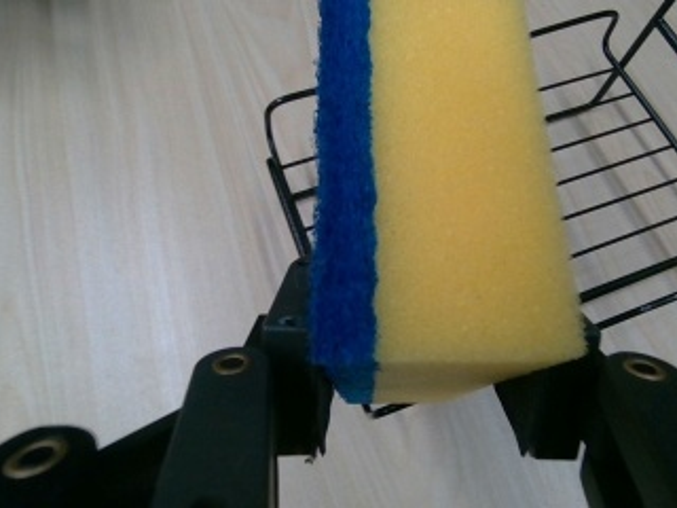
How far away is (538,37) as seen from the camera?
301mm

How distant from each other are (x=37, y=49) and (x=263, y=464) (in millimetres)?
351

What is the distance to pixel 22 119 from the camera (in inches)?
11.22

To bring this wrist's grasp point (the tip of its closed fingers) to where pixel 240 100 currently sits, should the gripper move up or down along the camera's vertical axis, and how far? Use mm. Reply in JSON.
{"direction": "up", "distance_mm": 101}

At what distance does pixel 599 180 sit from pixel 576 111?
0.165 ft

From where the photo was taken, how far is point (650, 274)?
23.5cm

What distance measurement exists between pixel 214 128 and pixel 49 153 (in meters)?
0.096

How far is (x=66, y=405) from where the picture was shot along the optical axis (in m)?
0.222

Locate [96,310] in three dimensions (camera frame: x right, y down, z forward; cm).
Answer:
(-12.3, 2.8, 23.9)

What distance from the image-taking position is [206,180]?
265 millimetres

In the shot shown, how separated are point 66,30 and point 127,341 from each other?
0.721 feet

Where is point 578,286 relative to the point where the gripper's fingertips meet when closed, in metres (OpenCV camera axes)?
(0.112, 0.011, 0.124)

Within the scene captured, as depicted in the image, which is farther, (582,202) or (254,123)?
(254,123)

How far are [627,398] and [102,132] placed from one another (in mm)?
298

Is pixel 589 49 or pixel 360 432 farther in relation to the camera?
pixel 589 49

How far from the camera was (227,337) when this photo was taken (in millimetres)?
231

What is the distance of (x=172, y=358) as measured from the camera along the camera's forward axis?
229 millimetres

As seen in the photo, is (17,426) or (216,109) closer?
(17,426)

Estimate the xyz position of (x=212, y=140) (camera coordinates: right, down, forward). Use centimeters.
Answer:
(-7.4, -6.7, 27.5)

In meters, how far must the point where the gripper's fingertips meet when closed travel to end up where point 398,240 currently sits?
0.056

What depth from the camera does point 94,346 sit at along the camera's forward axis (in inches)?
9.16

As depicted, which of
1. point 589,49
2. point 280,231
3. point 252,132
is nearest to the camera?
point 280,231

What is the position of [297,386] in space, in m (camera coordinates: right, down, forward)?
(-0.007, 0.022, 0.076)

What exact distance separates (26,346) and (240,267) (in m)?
0.109

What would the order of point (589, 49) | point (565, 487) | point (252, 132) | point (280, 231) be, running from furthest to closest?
1. point (589, 49)
2. point (252, 132)
3. point (280, 231)
4. point (565, 487)

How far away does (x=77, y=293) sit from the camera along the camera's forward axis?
243 millimetres

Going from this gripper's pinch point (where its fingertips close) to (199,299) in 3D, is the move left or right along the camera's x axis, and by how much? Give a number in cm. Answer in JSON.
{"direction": "left", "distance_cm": 8.5}
